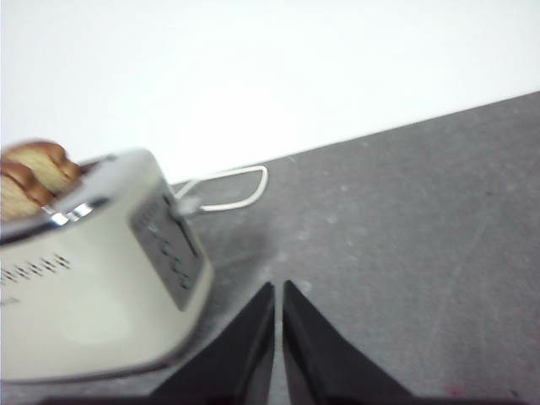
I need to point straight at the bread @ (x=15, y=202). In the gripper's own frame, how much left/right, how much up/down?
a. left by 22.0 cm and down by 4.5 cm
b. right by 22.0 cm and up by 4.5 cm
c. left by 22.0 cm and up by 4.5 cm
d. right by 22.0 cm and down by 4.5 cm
a
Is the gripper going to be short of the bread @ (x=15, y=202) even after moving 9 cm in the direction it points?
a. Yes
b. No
a
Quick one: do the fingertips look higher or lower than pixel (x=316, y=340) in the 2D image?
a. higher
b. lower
a
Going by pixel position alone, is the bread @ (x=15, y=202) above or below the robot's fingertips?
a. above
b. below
a
